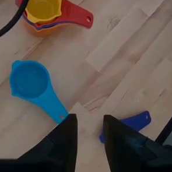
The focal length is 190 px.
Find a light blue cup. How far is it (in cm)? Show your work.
Pixel: (29, 80)
Opposite edges: (31, 102), (49, 74)
Apparent span = √((49 - 31)² + (102 - 74)²) = 33 px
Physical span ≈ 6.2 cm
Depth = focal length · physical span / apparent span = 190 · 6.2 / 33 = 35.7 cm
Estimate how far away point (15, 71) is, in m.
0.345
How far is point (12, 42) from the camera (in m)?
0.383
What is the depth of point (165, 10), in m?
0.461
